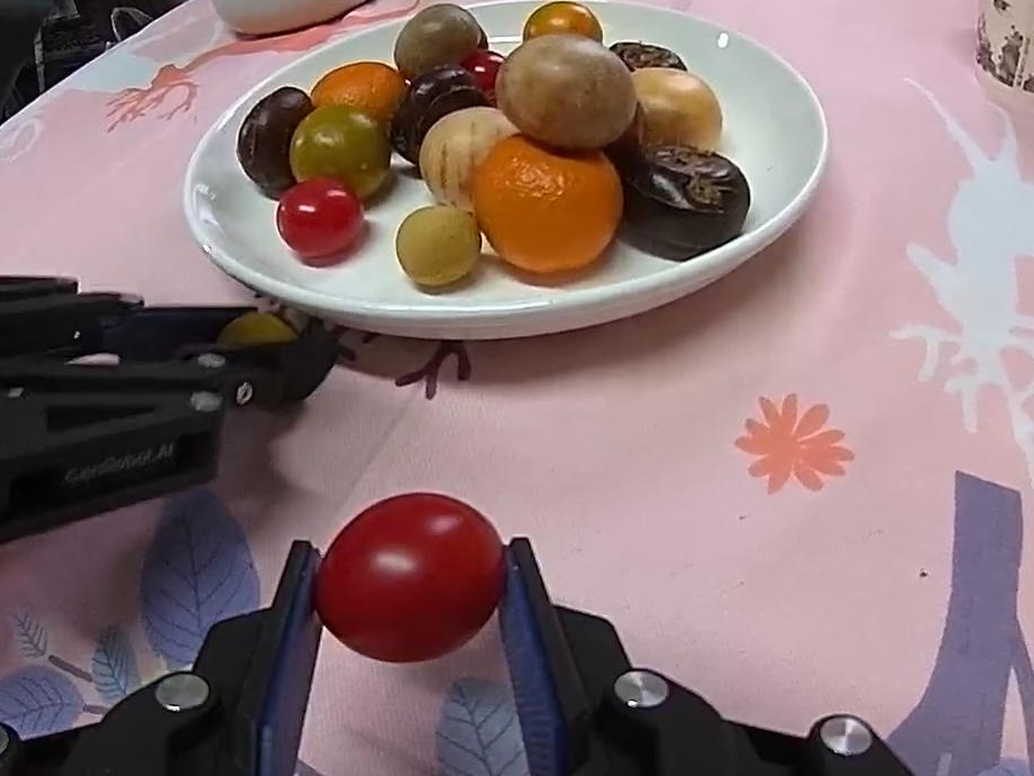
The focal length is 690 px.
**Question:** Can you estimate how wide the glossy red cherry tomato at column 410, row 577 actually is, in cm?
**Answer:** About 3.0 centimetres, judging by the image.

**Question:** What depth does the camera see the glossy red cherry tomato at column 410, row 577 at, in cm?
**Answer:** The camera is 10.5 centimetres from the glossy red cherry tomato at column 410, row 577.

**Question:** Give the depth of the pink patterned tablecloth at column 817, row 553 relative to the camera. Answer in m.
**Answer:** 0.145 metres or so.

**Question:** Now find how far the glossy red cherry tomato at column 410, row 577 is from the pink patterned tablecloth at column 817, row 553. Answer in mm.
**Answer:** Roughly 108 millimetres in a straight line.

